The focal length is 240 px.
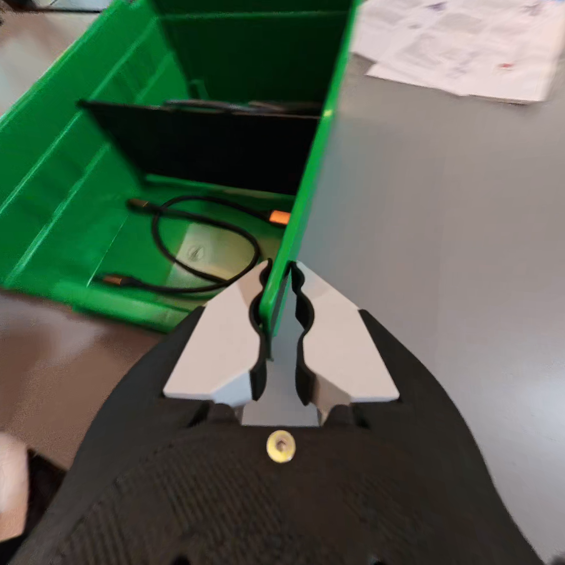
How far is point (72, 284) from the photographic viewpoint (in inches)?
6.53

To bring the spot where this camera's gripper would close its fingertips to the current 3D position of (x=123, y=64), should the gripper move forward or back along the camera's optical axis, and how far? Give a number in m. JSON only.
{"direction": "forward", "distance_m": 0.061}

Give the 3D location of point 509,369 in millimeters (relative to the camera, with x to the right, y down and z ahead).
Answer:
(152, 58, 158)

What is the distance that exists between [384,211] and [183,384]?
213 mm

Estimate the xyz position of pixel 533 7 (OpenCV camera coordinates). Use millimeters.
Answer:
(312, -342, 295)

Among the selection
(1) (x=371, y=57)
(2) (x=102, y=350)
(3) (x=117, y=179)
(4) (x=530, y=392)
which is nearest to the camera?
(4) (x=530, y=392)

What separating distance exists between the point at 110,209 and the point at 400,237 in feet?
0.886

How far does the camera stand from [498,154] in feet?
0.731

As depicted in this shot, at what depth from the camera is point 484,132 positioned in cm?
23.4

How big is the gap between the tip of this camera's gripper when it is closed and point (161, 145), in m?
0.160

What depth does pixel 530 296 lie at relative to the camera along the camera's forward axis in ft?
0.570

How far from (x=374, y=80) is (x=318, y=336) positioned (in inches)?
13.46

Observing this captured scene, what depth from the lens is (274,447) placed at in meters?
0.051

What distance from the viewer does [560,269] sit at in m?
0.178

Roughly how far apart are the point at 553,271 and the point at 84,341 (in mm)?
378

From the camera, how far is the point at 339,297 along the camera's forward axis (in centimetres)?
10.1

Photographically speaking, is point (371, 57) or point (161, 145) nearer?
point (161, 145)

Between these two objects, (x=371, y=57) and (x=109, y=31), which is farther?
(x=371, y=57)

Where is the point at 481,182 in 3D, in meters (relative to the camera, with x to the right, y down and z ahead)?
(0.180, -0.090, 0.214)

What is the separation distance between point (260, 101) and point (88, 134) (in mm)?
177

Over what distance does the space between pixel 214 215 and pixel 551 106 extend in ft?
1.152

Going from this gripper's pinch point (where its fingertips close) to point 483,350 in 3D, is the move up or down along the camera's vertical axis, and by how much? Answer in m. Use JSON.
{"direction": "down", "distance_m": 0.062}

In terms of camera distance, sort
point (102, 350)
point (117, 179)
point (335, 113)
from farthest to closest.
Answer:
point (335, 113) > point (117, 179) > point (102, 350)

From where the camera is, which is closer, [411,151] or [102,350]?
[102,350]

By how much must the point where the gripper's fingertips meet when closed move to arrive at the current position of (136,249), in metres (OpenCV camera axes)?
(-0.142, -0.018, 0.078)

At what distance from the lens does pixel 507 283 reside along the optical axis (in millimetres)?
179

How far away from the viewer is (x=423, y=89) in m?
0.267
